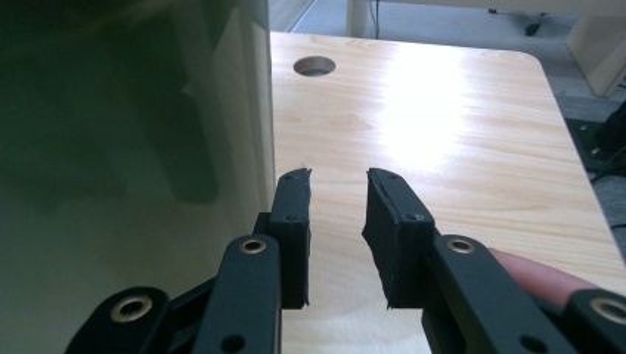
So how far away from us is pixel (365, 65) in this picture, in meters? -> approx. 0.373 meters
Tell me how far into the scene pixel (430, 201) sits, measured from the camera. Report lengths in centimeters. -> approx. 23.3 centimeters
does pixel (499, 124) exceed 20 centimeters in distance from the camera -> yes
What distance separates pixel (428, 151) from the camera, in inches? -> approx. 10.6 inches
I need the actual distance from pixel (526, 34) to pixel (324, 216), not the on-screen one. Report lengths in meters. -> approx. 2.238 meters
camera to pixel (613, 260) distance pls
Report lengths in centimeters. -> approx. 19.7 centimeters
